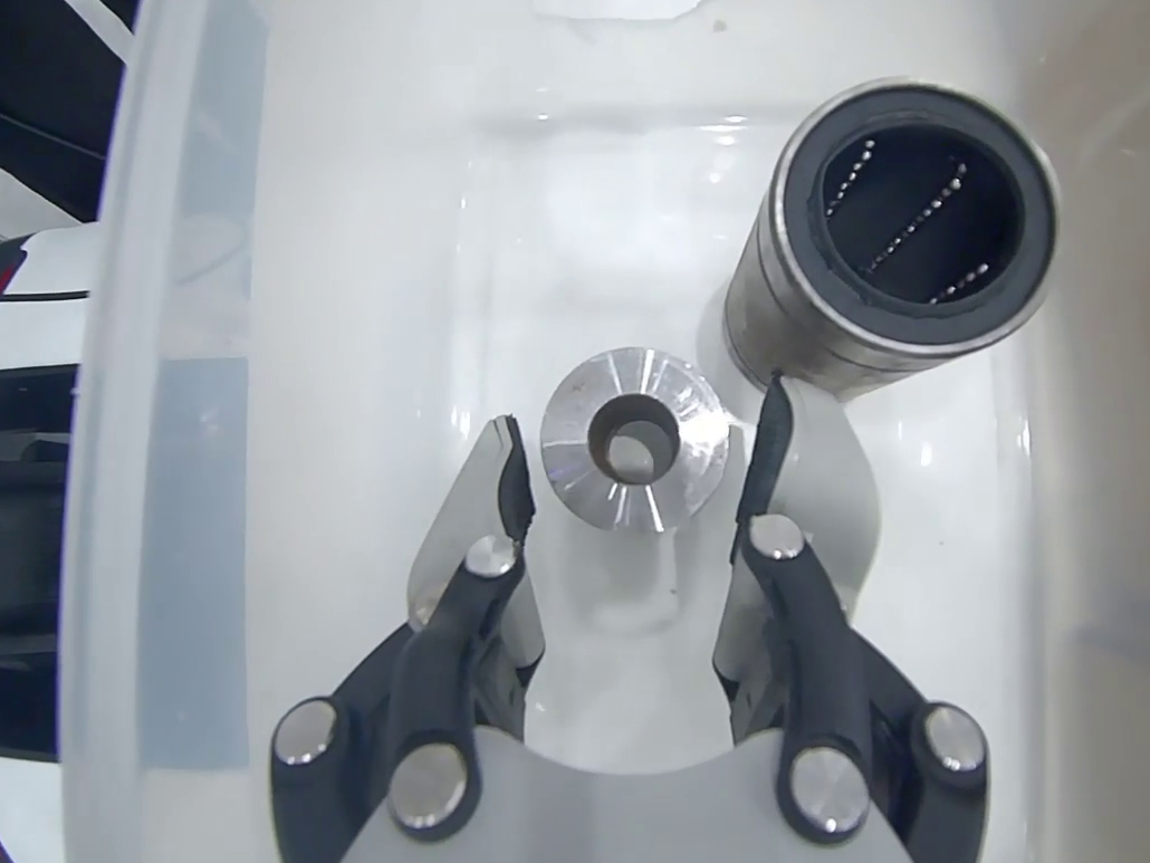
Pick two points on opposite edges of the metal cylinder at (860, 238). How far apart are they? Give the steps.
Physical size ~ 5.0 cm
Endpoints: (760, 214), (1044, 283)
Size in the image = sqrt((1044 - 760)**2 + (283 - 214)**2) = 292 px
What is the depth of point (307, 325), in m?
0.114
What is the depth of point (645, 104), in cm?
15.9
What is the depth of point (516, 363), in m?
0.162
